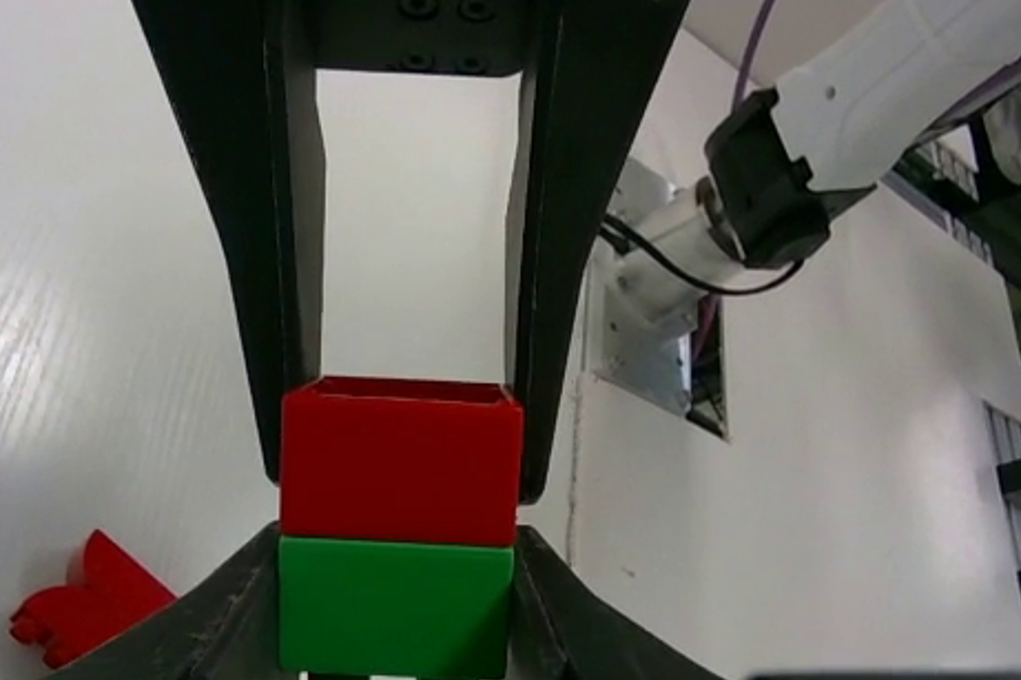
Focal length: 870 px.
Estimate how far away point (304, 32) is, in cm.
13.1
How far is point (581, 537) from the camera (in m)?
0.498
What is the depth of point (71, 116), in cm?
41.3
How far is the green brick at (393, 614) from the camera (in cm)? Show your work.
Real span ≈ 1.9 cm
Opposite edges: (390, 674), (397, 544)
Apparent span = sqrt((397 - 390)^2 + (674 - 544)^2) = 130 px
Distance = focal length * real span / apparent span = 870 * 1.9 / 130 = 12.7 cm
